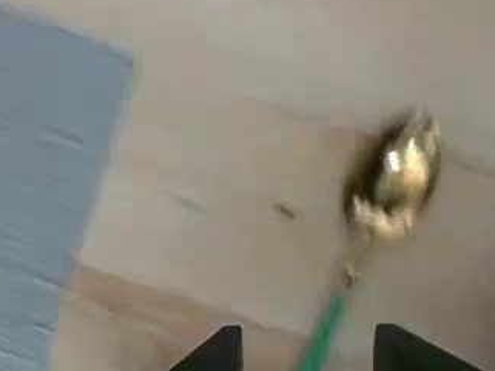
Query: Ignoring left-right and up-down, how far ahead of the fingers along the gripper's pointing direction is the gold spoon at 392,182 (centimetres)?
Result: 10.6 cm.
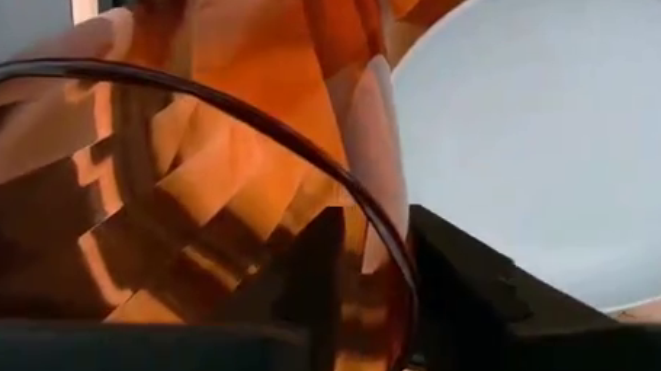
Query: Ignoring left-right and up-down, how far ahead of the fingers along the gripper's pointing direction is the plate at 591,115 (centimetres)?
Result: 11.3 cm.
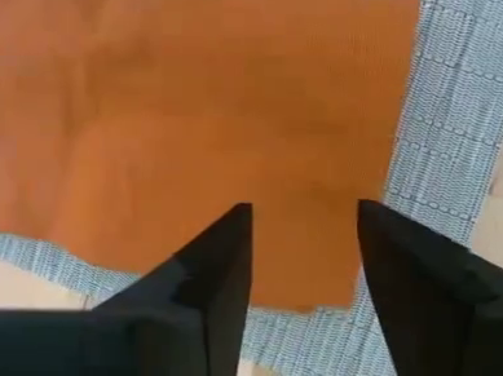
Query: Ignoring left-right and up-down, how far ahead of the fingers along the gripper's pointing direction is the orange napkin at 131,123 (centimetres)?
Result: 7.7 cm.
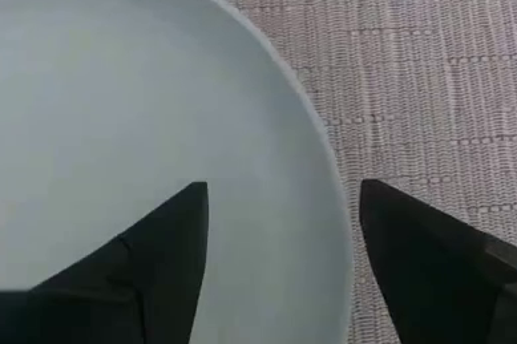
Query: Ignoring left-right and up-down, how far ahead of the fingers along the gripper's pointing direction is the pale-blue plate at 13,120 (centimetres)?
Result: 4.2 cm.
